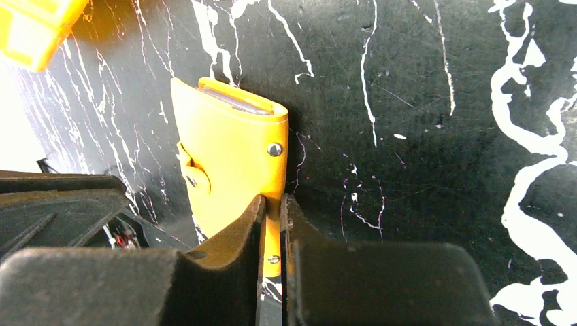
what depth is point (370, 176) at
Answer: Roughly 0.123 meters.
Distance between point (377, 47) and point (370, 176) please
Answer: 0.050 meters
Camera-wise, point (319, 31) or point (435, 58), which is closer?
Answer: Point (435, 58) sits closer.
Estimate the camera's range to point (521, 100).
Answer: I'd say 0.083 meters.
